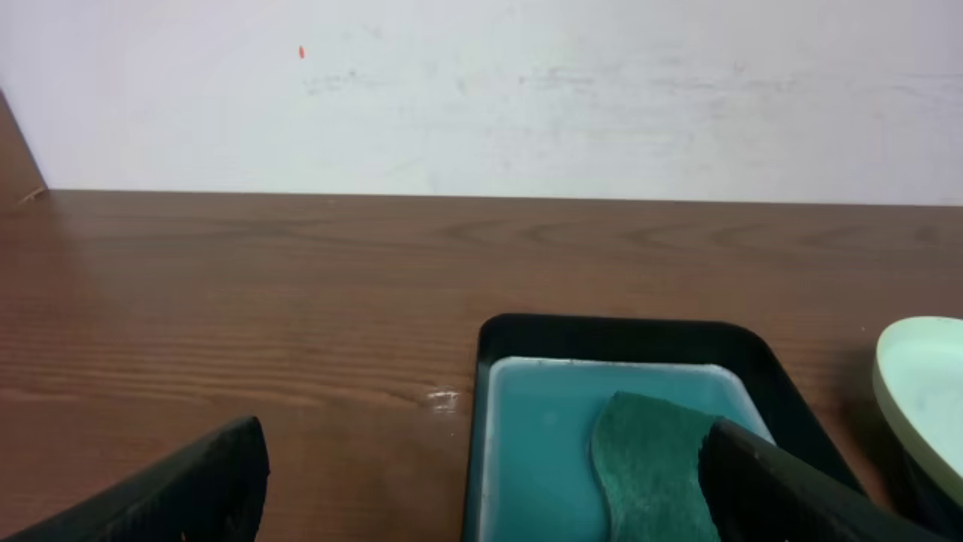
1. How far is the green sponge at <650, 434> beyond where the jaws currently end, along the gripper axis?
142 mm
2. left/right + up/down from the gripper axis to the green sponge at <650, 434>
Right 97 mm, down 137 mm
